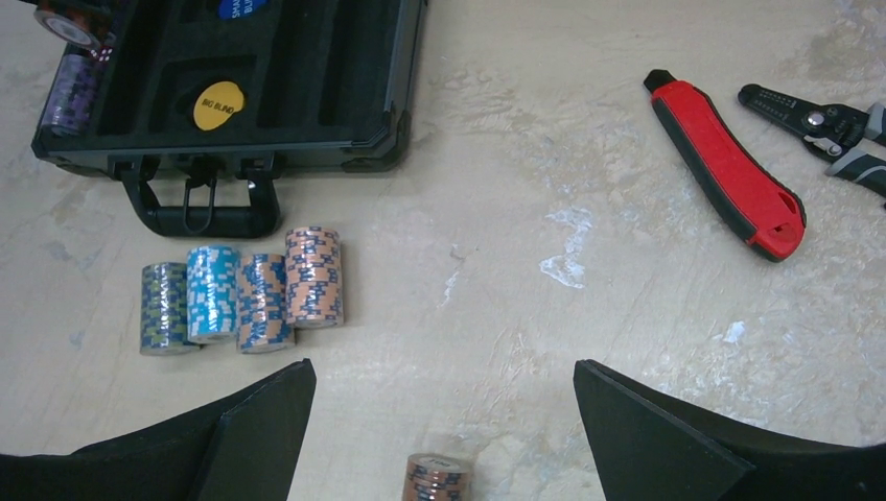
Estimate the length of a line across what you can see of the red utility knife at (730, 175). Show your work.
Actual span ≈ 15.6 cm
Endpoints: (645, 80), (795, 248)
Span in pixels = sqrt((795 - 645)^2 + (248 - 80)^2) = 225 px
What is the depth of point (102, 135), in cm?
38.3
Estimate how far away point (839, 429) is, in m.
0.26
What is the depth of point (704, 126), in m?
0.30
